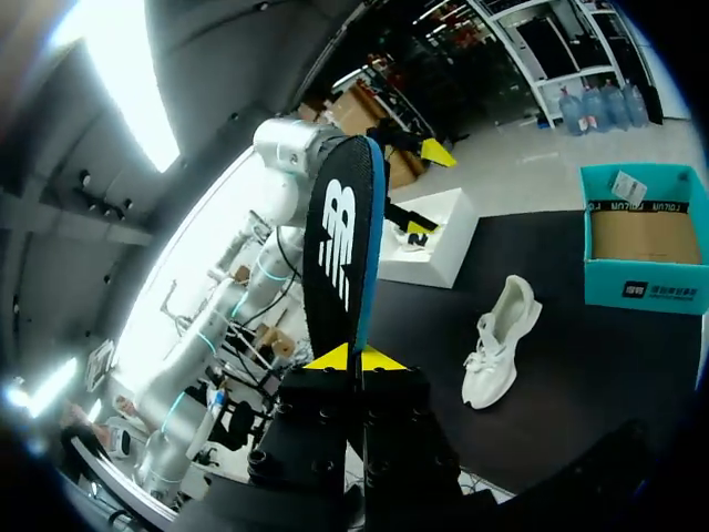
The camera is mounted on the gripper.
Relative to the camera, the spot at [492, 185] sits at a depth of 199cm.
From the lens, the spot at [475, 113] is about 311cm away.
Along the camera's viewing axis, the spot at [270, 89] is 364cm out.
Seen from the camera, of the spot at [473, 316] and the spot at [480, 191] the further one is the spot at [480, 191].
